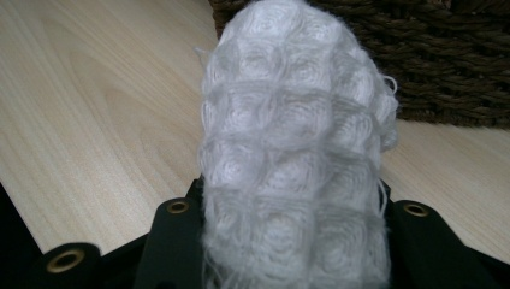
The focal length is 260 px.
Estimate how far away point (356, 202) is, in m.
0.063
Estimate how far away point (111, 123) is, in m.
0.147
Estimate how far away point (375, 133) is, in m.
0.071
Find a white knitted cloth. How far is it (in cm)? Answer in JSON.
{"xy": [294, 149], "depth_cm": 6.4}
